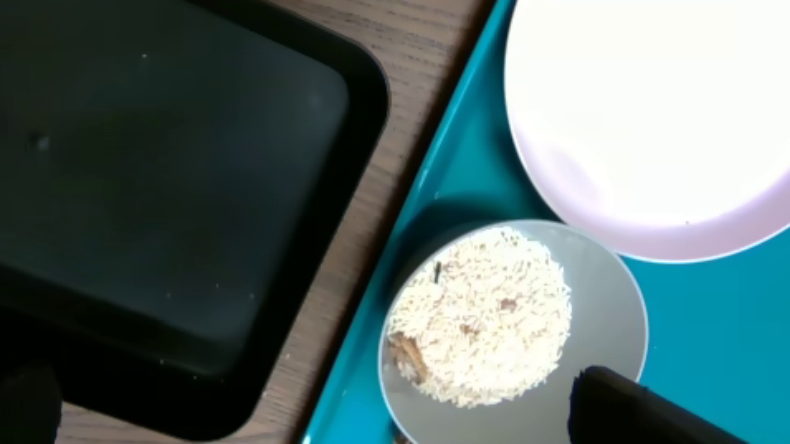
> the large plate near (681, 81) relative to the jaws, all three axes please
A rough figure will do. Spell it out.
Right: eighteen centimetres, then up: one centimetre, then forward: eighteen centimetres.
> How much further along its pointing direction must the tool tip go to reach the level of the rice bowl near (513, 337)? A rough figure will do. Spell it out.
Thirteen centimetres.
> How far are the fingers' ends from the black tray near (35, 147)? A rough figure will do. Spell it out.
Twenty centimetres.
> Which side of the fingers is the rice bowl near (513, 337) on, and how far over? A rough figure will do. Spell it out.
Right: ten centimetres.
